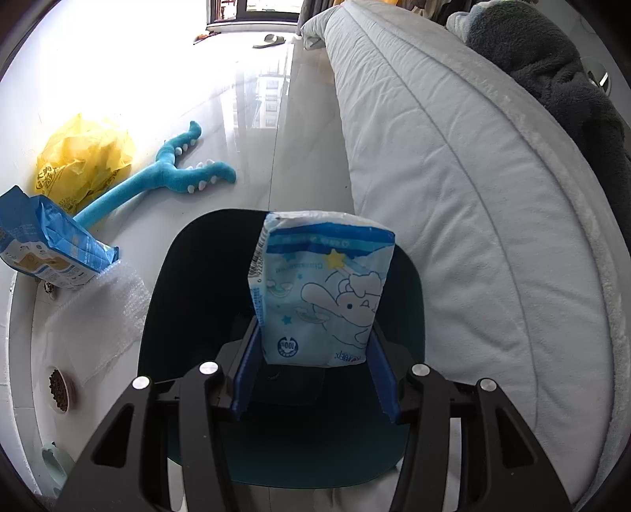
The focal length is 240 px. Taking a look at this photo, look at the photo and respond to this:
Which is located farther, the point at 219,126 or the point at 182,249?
the point at 219,126

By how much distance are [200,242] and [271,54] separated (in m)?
1.306

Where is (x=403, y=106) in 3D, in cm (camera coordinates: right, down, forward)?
(9.5, -16.4, 20.7)

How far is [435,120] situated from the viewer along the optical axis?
0.170 meters

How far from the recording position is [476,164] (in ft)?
0.440

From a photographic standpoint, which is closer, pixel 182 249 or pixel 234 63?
pixel 182 249

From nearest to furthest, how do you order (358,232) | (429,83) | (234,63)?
(358,232), (429,83), (234,63)

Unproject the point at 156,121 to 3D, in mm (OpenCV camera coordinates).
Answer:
(-544, -481, 604)

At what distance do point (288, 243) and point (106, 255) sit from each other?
0.516m

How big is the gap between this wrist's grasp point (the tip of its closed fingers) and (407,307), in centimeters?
11.1

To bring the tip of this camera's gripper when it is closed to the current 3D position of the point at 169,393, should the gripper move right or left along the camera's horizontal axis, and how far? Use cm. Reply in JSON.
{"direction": "left", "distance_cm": 5.0}

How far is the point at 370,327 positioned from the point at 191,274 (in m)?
0.170

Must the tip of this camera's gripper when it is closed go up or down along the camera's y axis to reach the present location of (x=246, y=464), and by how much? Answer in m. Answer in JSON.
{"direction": "down", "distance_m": 0.142}

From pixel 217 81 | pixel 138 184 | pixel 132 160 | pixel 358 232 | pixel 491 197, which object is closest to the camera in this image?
pixel 358 232

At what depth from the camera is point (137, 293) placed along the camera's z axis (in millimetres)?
402

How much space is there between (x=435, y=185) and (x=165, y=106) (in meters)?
0.955

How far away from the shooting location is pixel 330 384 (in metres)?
0.369

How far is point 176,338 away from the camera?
0.645ft

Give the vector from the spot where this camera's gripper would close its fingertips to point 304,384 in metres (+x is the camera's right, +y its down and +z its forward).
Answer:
(-0.016, 0.181, 0.255)

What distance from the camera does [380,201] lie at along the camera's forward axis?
0.848ft

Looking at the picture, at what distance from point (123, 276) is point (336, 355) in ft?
1.690

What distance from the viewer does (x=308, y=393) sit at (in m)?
0.379

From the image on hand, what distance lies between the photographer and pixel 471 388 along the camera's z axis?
0.065 metres

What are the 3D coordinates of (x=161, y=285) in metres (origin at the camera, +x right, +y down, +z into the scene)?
(-0.120, 0.020, 0.165)

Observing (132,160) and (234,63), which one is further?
(234,63)

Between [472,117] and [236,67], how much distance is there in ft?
3.773

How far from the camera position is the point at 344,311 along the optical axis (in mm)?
102
